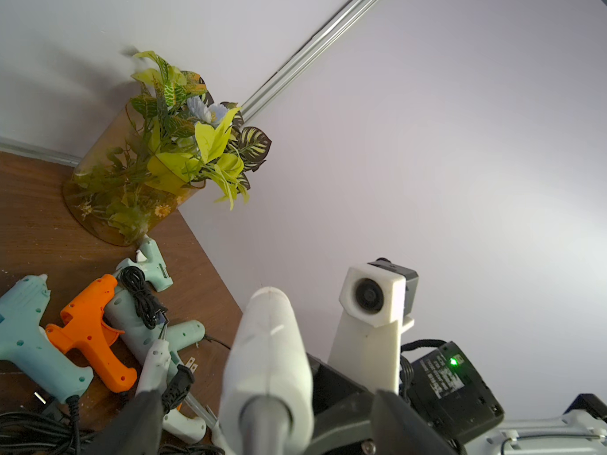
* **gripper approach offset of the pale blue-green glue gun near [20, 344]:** 13 centimeters
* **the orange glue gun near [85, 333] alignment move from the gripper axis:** left by 19 centimeters / down by 16 centimeters
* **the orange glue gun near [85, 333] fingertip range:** 31 centimeters
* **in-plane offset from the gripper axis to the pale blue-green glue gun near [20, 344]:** left by 22 centimeters / down by 12 centimeters
